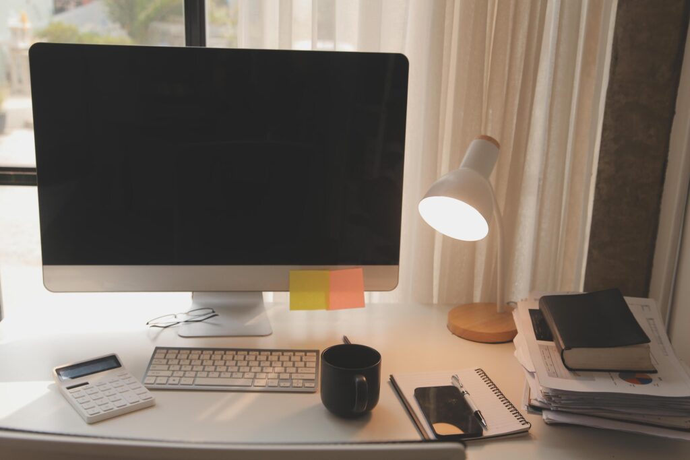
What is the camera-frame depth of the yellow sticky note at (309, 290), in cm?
111.5
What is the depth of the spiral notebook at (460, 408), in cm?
91.8
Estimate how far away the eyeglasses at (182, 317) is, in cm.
119.1
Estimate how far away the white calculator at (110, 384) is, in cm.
90.4
